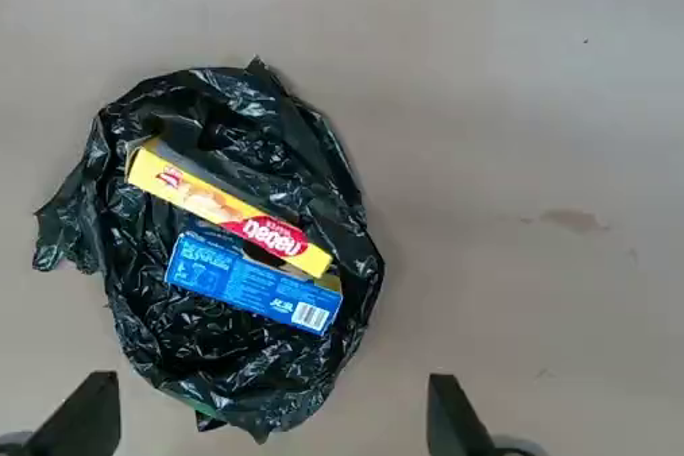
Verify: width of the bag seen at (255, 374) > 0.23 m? Yes
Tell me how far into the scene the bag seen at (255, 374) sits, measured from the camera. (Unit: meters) Looking through the camera, the bag seen at (255, 374) is about 0.570 m away.
